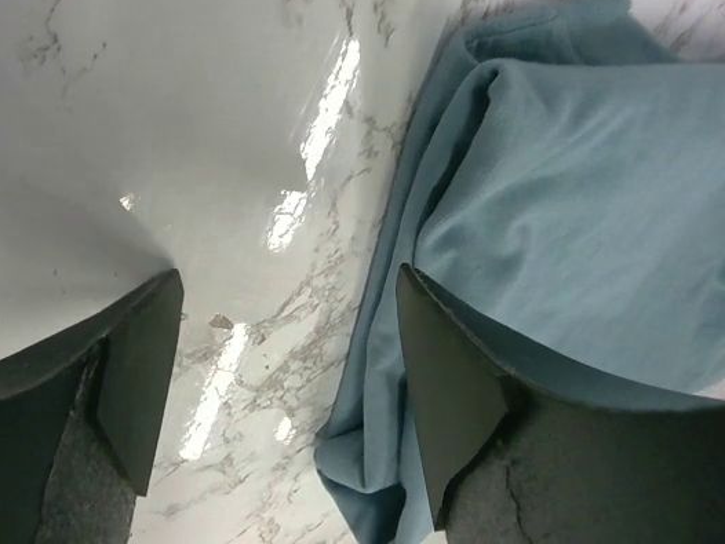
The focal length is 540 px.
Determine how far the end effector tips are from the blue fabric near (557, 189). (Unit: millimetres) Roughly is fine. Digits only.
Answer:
86
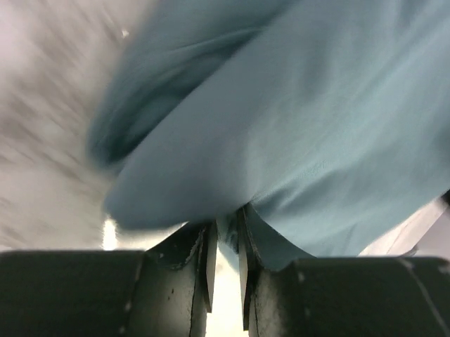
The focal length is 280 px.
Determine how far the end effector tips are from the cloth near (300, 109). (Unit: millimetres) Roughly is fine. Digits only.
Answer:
62
